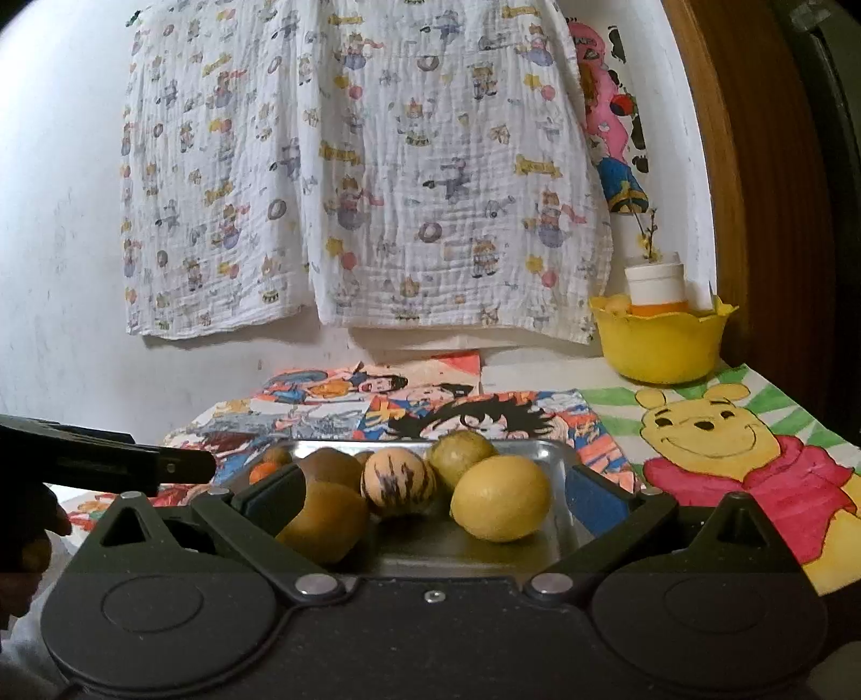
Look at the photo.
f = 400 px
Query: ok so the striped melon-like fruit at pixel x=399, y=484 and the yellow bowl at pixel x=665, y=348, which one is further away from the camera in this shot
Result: the yellow bowl
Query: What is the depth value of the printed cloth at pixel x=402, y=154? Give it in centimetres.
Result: about 55.7 cm
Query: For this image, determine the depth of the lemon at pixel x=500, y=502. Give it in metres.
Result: about 0.224 m
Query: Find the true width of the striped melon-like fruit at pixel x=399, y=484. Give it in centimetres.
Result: about 5.2 cm
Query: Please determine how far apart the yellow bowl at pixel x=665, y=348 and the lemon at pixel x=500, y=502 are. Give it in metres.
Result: about 0.321 m
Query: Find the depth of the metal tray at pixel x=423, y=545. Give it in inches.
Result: about 9.7 in
